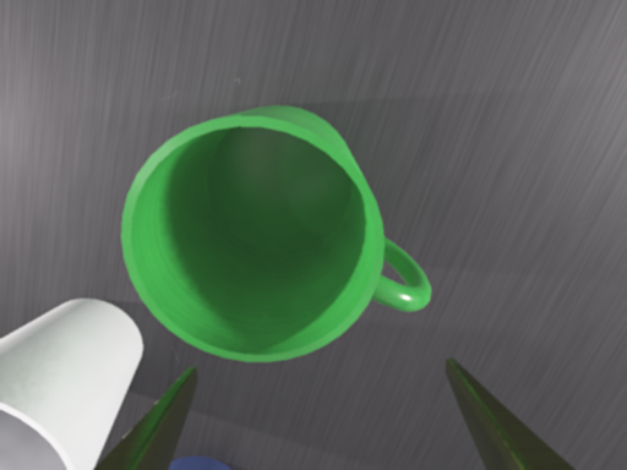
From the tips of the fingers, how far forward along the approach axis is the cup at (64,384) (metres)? 0.048 m
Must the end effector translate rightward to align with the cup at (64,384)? no
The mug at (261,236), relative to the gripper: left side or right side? left
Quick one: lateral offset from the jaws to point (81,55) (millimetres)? left by 123 mm
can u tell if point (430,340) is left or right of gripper right
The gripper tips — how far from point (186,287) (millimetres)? 68 mm
